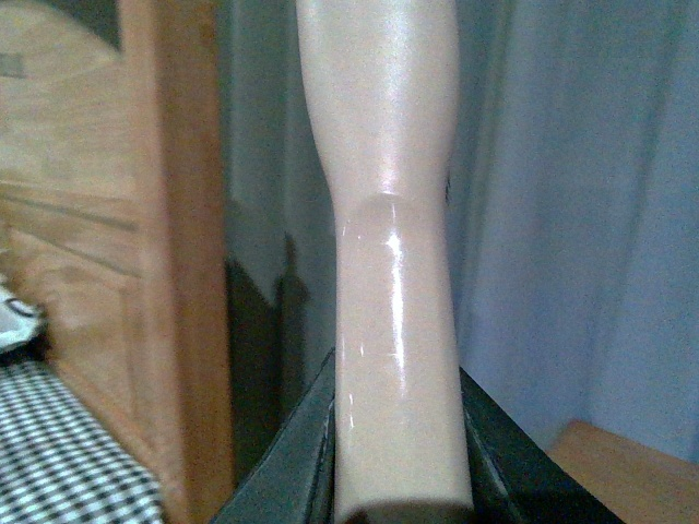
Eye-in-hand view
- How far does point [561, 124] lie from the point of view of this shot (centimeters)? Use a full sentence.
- The camera sees point [561, 124] at a depth of 61.4 centimeters.
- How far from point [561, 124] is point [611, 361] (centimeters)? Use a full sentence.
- The distance of point [611, 361] from point [561, 124] is about 37.2 centimeters.
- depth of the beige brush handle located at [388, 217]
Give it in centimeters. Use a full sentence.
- Looking through the camera, the beige brush handle located at [388, 217] is about 8.3 centimeters away.
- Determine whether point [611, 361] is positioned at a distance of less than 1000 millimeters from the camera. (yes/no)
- Yes
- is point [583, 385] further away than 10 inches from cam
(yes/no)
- Yes
